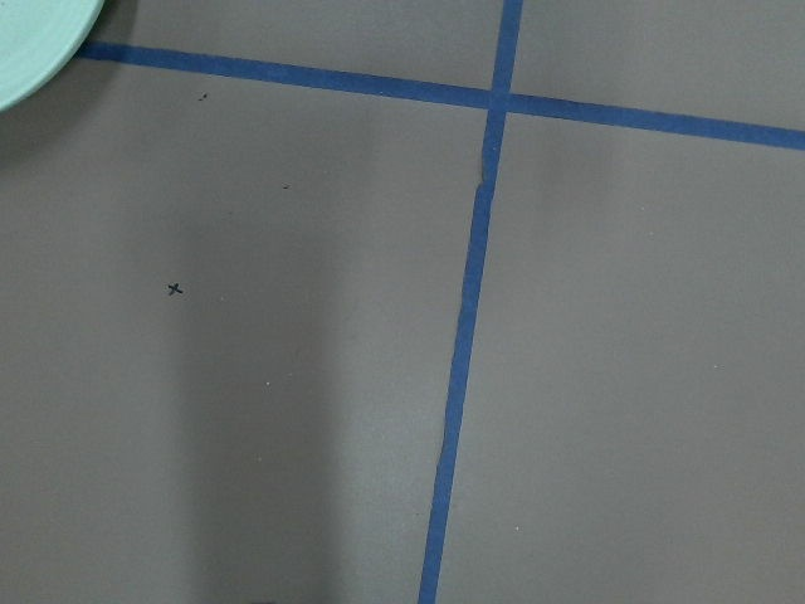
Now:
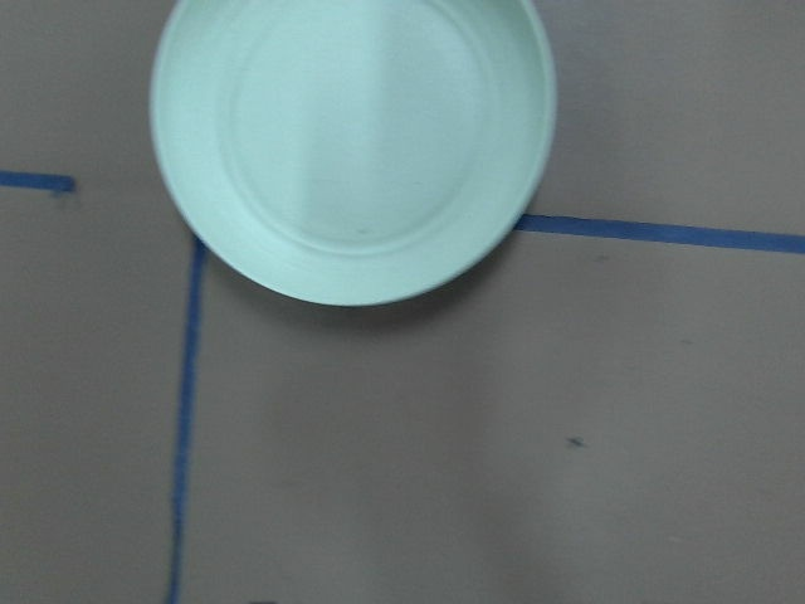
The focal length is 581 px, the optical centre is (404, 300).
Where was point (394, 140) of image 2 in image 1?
out of view
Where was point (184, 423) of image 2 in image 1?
out of view
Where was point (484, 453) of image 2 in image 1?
[88, 305]
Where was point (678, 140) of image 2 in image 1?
out of view
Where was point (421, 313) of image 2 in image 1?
[16, 154]
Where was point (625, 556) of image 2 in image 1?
[232, 407]
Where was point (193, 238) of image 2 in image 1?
out of view
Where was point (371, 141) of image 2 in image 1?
out of view
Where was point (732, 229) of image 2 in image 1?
[338, 71]
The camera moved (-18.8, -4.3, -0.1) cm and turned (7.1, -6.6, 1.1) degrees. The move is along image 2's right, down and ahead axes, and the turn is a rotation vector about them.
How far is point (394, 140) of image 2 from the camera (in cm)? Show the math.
In image 1: out of view, so can't triangulate
Estimated depth ≈ 34.6 cm
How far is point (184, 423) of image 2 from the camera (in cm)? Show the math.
In image 1: out of view, so can't triangulate
Estimated depth ≈ 36.7 cm
